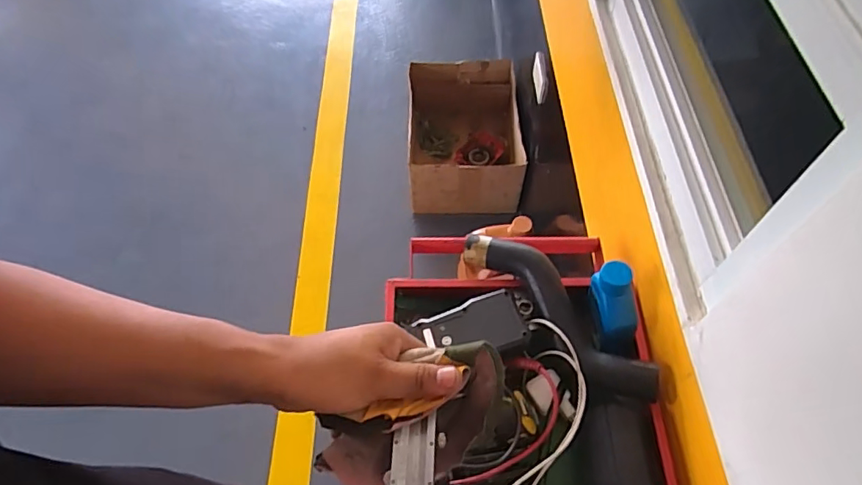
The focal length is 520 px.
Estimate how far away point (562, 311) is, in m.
0.651
